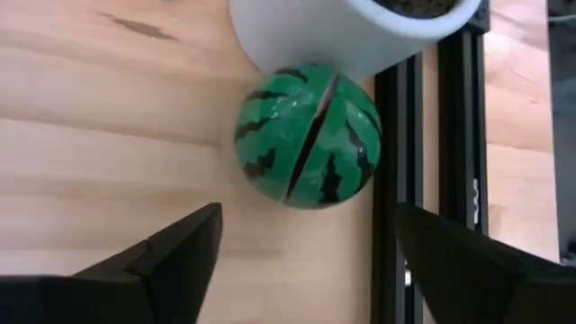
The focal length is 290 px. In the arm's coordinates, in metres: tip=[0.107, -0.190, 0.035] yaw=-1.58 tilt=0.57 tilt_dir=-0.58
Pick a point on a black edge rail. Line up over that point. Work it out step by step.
Black edge rail: pixel (396, 181)
Where the gripper would land: (301, 212)
Error right in the image ≈ 0.064 m
Error up in the image ≈ 0.015 m
Image right, in the arm's axes = (cos(yaw), sin(yaw)) = (cos(-1.58), sin(-1.58)) = (-0.009, -1.000)
Image up, in the arm's axes = (-sin(yaw), cos(yaw)) = (1.000, -0.009)
Move = error right × image right + error up × image up = 0.064 × (-0.009, -1.000) + 0.015 × (1.000, -0.009) = (0.014, -0.064) m
New position = tip + move = (0.107, -0.190) + (0.014, -0.064) = (0.121, -0.254) m
Length of the move = √(0.014² + (-0.064)²) = 0.066 m
Lined up already (within 0.02 m)? 0.066 ≥ 0.02, so no
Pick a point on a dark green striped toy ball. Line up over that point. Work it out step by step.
Dark green striped toy ball: pixel (306, 135)
Where the gripper would land: (301, 212)
Error right in the image ≈ -0.005 m
Error up in the image ≈ 0.028 m
Image right, in the arm's axes = (cos(yaw), sin(yaw)) = (cos(-1.58), sin(-1.58)) = (-0.009, -1.000)
Image up, in the arm's axes = (-sin(yaw), cos(yaw)) = (1.000, -0.009)
Move = error right × image right + error up × image up = -0.005 × (-0.009, -1.000) + 0.028 × (1.000, -0.009) = (0.028, 0.005) m
New position = tip + move = (0.107, -0.190) + (0.028, 0.005) = (0.135, -0.185) m
Length of the move = √(0.028² + 0.005²) = 0.028 m
Lined up already (within 0.02 m)? 0.028 ≥ 0.02, so no
